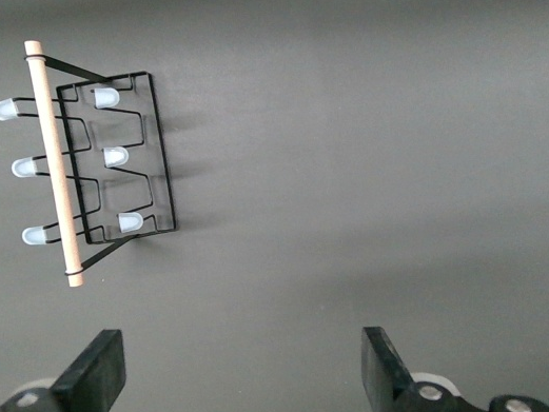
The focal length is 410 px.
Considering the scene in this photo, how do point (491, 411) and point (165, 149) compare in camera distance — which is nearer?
point (491, 411)

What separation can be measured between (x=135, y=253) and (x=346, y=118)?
35.8cm

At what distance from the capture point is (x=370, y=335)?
0.15 m

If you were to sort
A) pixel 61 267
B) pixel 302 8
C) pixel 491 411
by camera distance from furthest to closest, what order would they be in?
1. pixel 61 267
2. pixel 302 8
3. pixel 491 411

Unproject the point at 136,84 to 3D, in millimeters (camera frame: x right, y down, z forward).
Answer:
(-192, -169, 562)

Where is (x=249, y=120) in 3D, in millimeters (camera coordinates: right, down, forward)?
(-35, -119, 569)

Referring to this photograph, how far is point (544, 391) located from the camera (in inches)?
24.40

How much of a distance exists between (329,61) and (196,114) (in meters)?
0.20

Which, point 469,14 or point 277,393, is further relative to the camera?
point 277,393

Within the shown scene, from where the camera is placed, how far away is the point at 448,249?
594 mm

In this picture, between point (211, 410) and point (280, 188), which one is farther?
point (211, 410)

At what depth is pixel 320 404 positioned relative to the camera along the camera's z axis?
0.62m

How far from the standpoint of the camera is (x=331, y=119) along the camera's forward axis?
0.57 metres

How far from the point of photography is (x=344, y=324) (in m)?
0.61

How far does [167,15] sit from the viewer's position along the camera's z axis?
0.55 m

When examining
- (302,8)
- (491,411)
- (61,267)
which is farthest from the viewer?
(61,267)

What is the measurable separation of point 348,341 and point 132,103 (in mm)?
465

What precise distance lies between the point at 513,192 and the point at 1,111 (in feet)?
2.14

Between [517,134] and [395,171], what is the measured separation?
0.18 m

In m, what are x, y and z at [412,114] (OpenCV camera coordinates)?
(0.192, -0.128, 0.569)

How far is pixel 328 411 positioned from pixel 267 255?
10.23 inches

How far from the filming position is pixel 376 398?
129mm

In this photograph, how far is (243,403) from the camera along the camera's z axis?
0.62 metres
